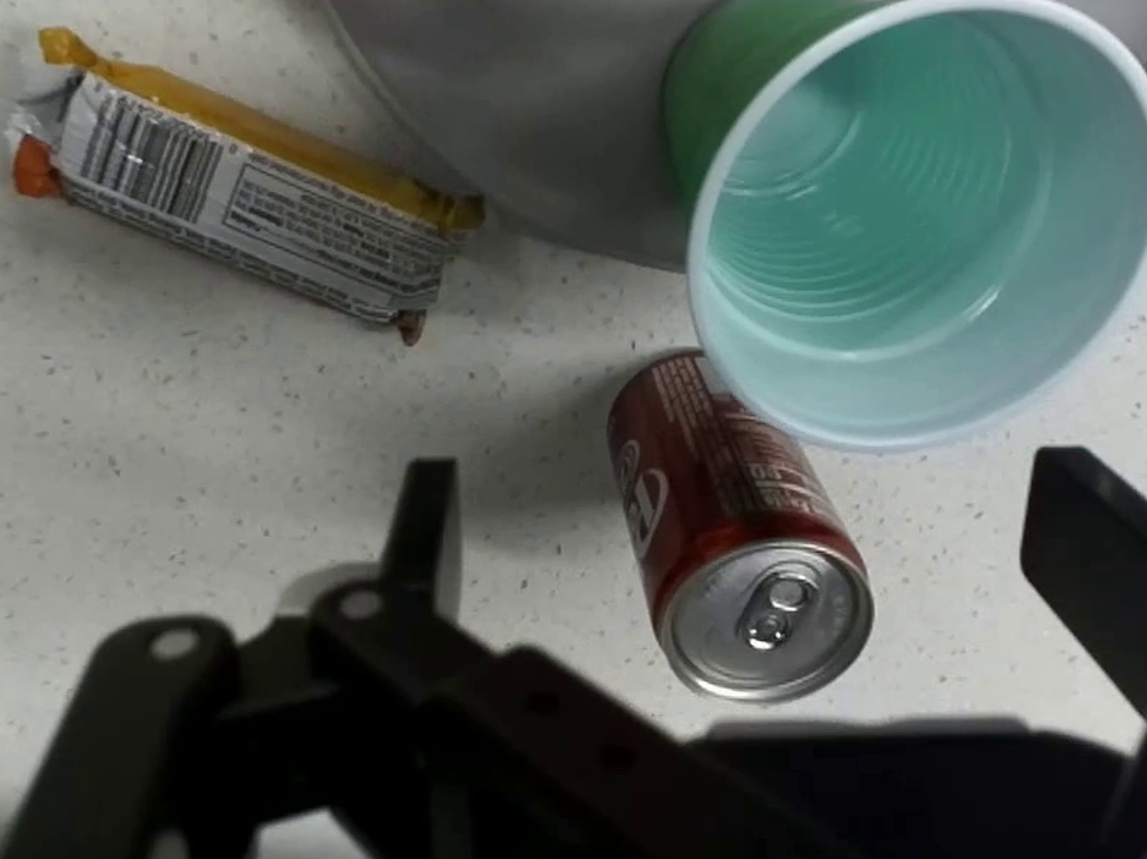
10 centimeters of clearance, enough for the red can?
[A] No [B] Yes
[B] Yes
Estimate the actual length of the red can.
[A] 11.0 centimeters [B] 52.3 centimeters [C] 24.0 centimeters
[A] 11.0 centimeters
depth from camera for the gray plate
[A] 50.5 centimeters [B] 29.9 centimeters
[B] 29.9 centimeters
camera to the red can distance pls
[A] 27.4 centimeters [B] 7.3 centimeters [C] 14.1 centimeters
[A] 27.4 centimeters
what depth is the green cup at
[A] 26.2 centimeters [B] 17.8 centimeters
[A] 26.2 centimeters
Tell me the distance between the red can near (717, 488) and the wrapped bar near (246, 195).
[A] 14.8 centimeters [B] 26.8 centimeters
[A] 14.8 centimeters
